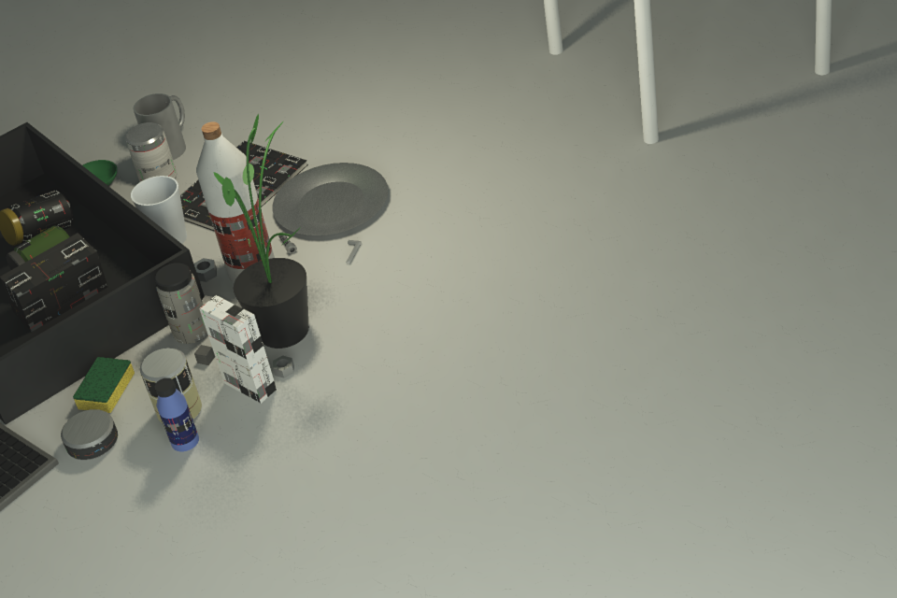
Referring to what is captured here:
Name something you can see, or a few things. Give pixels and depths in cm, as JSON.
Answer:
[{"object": "jar", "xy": [180, 303], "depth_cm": 250.9}, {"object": "sponge", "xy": [104, 384], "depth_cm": 248.2}]

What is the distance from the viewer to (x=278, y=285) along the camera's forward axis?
248.4 cm

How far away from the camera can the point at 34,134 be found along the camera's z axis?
2929 mm

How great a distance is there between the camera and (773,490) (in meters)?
2.158

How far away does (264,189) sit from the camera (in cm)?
286.3

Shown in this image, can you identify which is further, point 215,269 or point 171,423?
point 215,269

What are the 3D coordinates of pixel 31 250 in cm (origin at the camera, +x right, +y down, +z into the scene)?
(-74.3, -8.6, 269.8)

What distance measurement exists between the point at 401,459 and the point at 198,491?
314mm

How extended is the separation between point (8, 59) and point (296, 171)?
2.958ft

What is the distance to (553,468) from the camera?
7.373ft

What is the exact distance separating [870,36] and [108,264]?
1.535 metres

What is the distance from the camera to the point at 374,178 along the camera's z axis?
2837 mm

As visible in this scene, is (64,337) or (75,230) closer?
(64,337)

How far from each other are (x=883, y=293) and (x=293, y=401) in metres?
0.962

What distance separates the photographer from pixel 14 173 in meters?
2.979

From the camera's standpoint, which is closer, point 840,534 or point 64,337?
point 840,534

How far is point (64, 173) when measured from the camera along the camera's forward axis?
2908 mm

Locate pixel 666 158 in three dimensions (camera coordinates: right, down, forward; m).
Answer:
(0.400, -0.258, 2.778)
